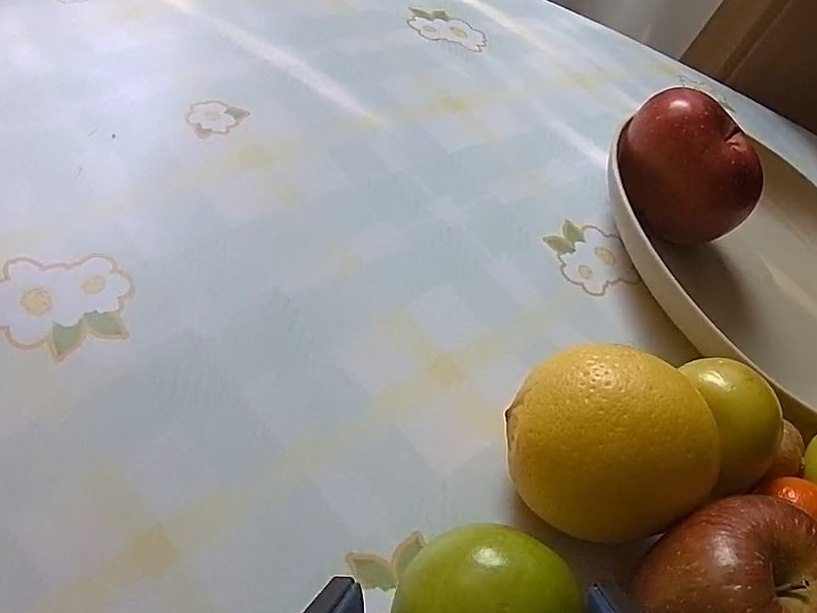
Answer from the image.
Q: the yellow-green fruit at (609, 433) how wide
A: 5.9 cm
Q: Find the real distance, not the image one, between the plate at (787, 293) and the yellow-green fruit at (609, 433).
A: 21.5 cm
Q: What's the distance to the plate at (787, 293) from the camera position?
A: 35.3 cm
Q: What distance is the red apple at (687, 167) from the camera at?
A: 29.0 cm
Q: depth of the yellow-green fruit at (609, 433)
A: 19.1 cm
